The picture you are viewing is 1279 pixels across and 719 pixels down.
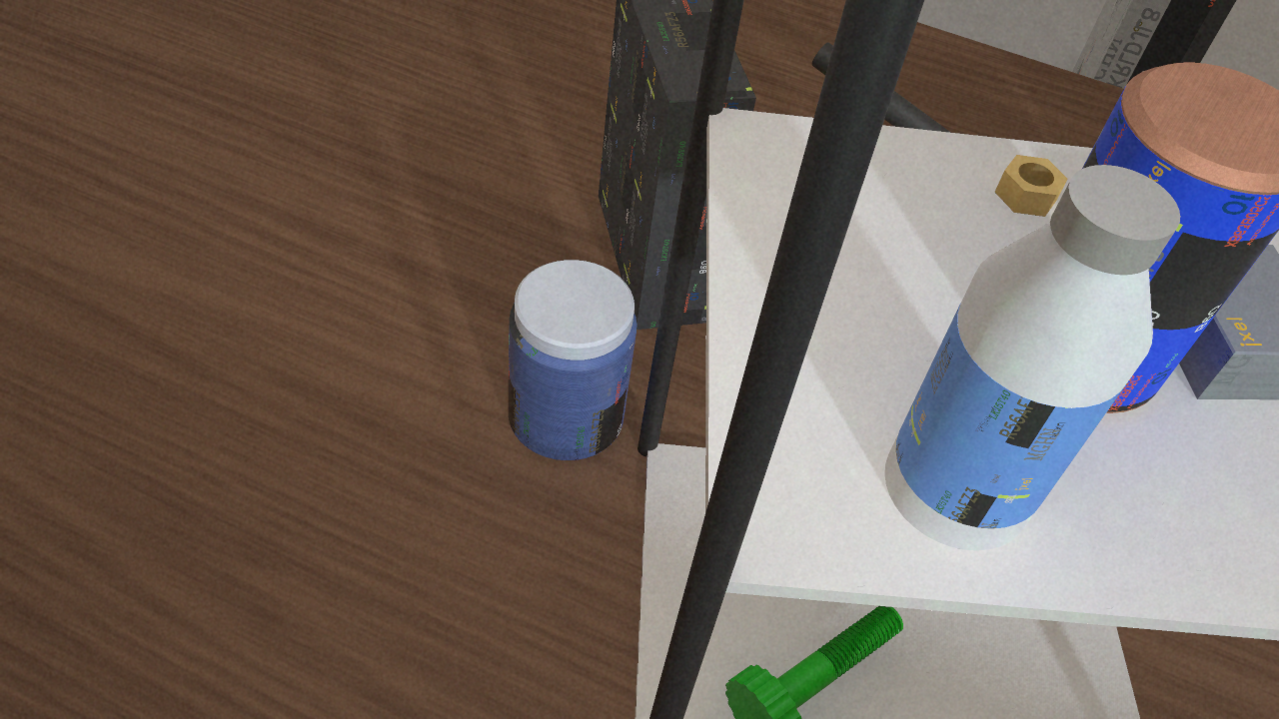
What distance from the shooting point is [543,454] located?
2.402 feet

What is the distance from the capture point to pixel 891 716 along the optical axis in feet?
2.094

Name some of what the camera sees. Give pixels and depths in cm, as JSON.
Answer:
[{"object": "bolt", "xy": [810, 673], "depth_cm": 61.4}, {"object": "bottle", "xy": [1032, 361], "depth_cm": 31.0}]

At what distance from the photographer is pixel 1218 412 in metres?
0.435

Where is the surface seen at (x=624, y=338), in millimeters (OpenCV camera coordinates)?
(-10, -13, 668)

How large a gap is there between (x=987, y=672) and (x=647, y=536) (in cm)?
22.3

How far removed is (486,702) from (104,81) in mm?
662

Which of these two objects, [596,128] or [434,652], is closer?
[434,652]

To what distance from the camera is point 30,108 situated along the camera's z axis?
3.001 ft

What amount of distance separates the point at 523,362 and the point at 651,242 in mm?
140

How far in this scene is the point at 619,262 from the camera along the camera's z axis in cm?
85.7

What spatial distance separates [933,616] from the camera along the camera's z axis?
2.241ft

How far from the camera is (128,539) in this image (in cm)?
67.0

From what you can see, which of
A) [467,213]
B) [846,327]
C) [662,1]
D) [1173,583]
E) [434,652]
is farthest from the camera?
[467,213]

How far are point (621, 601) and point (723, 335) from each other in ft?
0.960

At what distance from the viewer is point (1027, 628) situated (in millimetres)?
684

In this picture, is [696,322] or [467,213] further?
[467,213]

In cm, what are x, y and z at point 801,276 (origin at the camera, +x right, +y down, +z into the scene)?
(3.6, -1.9, 24.4)
